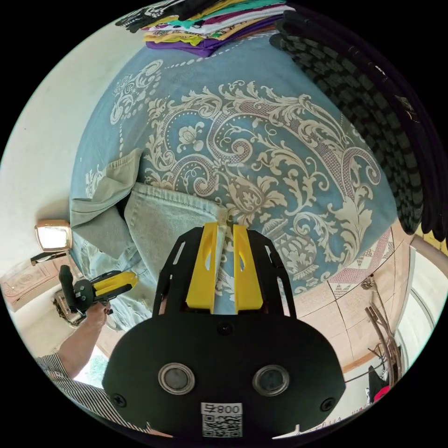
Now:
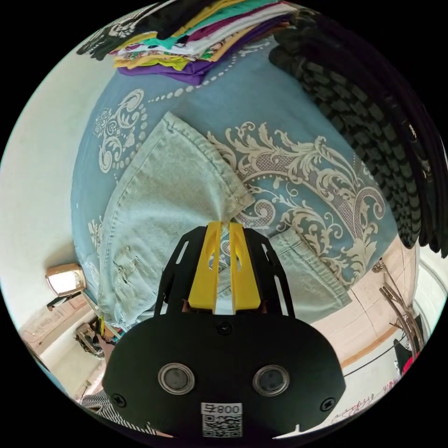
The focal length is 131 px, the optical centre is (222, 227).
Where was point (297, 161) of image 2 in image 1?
[279, 109]
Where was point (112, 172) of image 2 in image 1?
[119, 123]
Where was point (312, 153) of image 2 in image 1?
[295, 105]
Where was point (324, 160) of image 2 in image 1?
[308, 112]
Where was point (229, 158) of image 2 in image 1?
[216, 103]
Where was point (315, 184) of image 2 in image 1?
[297, 129]
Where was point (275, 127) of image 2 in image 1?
[262, 84]
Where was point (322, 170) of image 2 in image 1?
[305, 120]
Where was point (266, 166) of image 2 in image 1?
[248, 110]
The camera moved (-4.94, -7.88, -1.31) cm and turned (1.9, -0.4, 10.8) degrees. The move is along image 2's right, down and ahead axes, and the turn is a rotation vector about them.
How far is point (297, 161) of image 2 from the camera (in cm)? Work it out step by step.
Match in image 1: (279, 109)
Lens distortion: too large to triangulate
Depth by eye ≈ 13.8 cm
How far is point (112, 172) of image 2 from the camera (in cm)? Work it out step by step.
Match in image 1: (119, 123)
Lens distortion: too large to triangulate
Depth by eye ≈ 23.0 cm
